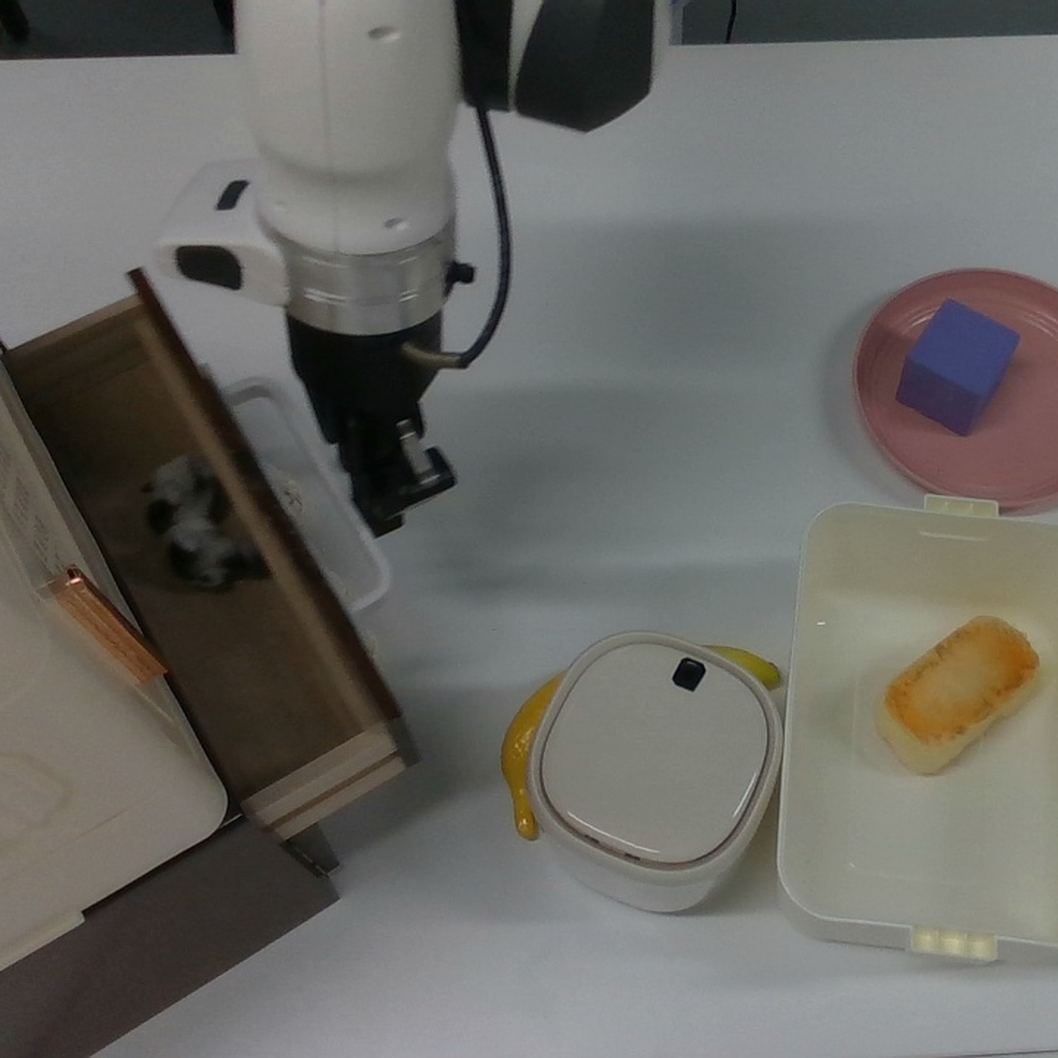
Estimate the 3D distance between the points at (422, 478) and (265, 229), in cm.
14.8
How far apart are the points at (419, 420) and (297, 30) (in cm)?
22.3
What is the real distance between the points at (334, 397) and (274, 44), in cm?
19.1
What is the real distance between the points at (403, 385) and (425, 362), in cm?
1.6
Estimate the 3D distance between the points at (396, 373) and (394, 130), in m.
0.143
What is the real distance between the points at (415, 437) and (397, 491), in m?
0.032
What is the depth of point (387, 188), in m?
0.535
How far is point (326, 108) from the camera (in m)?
0.498
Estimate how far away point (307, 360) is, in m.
0.624
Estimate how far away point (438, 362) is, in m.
0.654
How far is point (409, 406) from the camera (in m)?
0.649
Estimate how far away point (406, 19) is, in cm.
48.5
